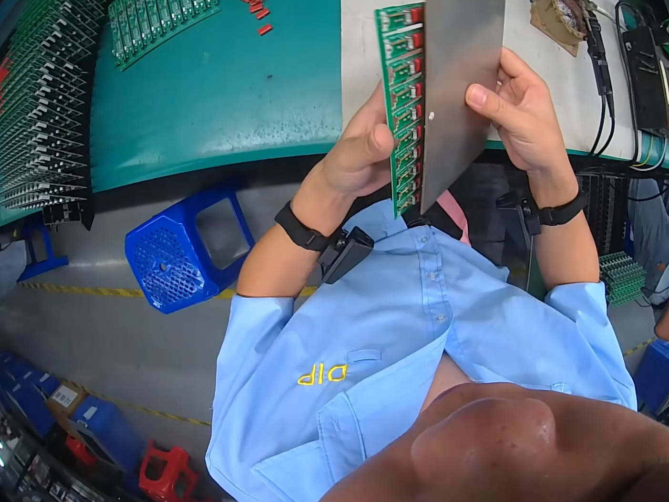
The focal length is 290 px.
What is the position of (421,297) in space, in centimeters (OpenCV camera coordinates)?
(10.6, 5.8, 34.5)

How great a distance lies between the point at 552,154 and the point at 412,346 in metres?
0.223

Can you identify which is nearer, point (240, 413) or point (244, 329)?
point (240, 413)

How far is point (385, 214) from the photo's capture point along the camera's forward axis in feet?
1.611

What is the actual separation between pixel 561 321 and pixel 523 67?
0.271 m

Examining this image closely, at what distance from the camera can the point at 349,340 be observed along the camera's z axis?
280 millimetres

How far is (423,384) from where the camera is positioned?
0.206 metres

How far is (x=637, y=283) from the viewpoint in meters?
0.478

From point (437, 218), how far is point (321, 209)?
27.1 cm

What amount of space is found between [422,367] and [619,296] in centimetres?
74.5

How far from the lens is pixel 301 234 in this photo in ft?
1.027

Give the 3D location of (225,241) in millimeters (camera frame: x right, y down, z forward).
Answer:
(-453, -35, 1160)

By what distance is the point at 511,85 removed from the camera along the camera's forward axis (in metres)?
0.208

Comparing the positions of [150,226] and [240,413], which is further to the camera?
[150,226]

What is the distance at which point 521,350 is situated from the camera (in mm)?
230

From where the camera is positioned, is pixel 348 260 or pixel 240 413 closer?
pixel 240 413

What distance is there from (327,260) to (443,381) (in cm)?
17.3

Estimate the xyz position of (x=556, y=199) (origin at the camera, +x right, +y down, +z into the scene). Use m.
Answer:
(0.228, -0.052, 0.237)

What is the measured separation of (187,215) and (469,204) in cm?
66.0

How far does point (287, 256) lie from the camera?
338 mm

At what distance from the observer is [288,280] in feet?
1.149
